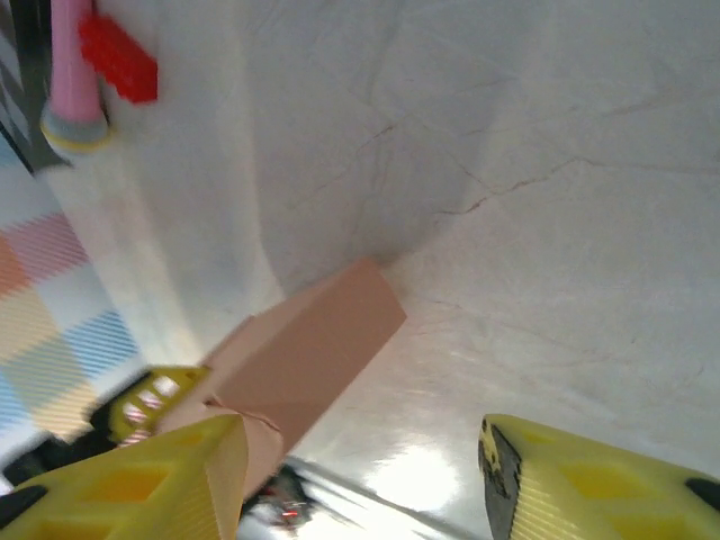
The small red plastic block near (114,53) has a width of 0.034 m.
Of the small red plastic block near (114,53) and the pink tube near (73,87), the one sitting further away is the pink tube.
